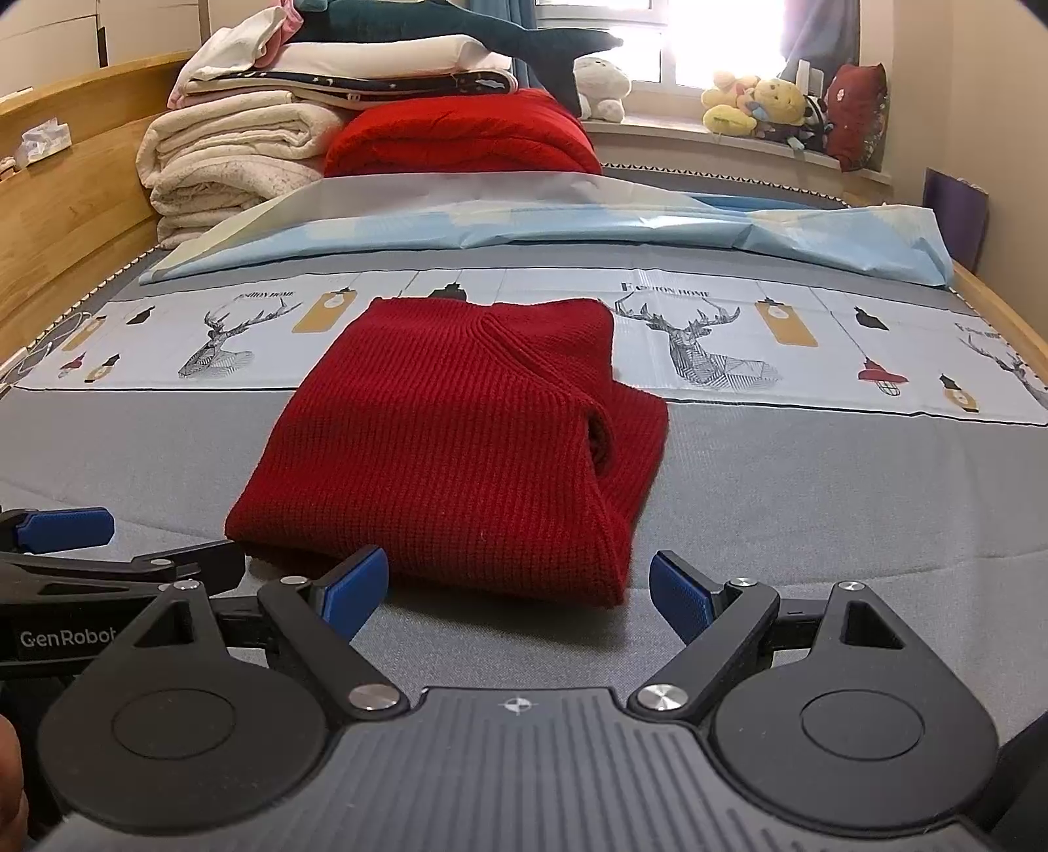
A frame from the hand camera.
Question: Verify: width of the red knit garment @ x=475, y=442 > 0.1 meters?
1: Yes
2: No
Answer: 1

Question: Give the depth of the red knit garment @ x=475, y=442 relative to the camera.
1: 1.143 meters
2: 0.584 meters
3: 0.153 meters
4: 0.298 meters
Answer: 4

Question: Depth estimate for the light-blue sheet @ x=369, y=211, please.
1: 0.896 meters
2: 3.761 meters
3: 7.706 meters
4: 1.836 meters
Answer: 1

